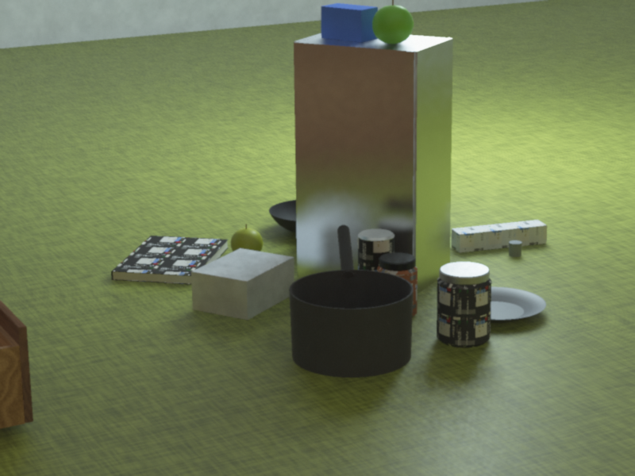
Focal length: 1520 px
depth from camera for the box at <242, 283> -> About 2.63 meters
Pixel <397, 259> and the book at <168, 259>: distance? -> About 0.52 meters
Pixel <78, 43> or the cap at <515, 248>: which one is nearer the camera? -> The cap at <515, 248>
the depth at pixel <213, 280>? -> About 2.66 meters
